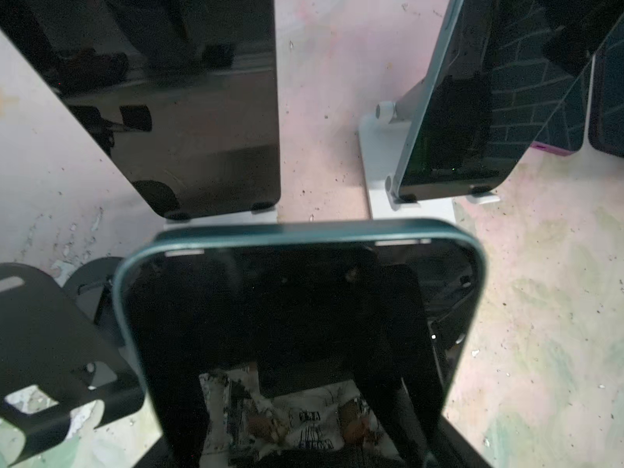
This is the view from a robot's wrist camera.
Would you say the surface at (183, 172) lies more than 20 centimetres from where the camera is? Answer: No
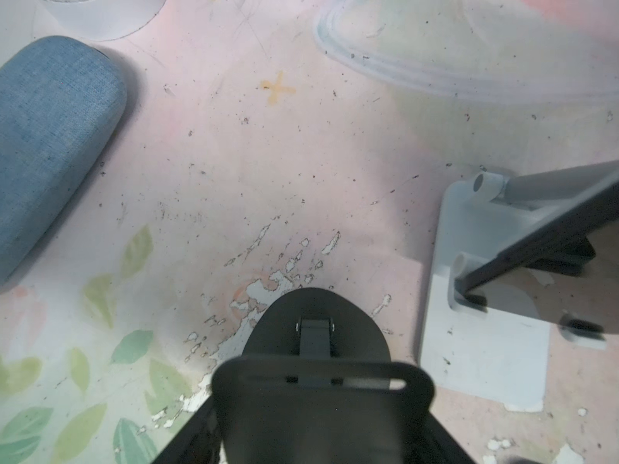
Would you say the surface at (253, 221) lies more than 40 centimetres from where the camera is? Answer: No
